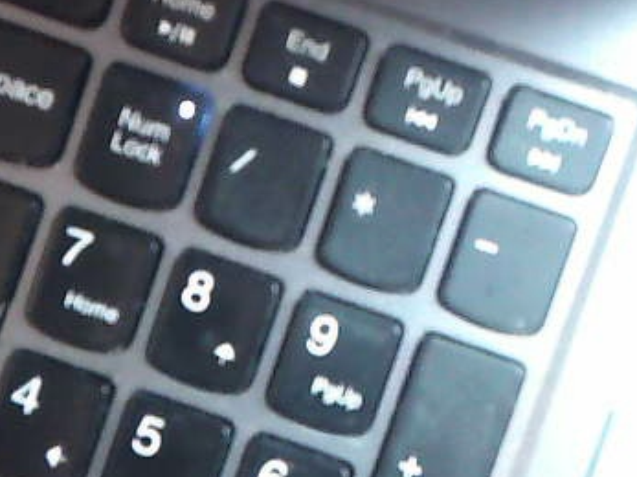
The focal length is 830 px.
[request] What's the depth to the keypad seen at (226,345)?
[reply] 4.0 in
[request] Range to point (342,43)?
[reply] 4.0 in
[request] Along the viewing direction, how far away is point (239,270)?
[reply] 4.0 in
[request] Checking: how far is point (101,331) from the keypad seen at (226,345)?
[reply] 0.6 in
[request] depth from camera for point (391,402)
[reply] 4.1 in
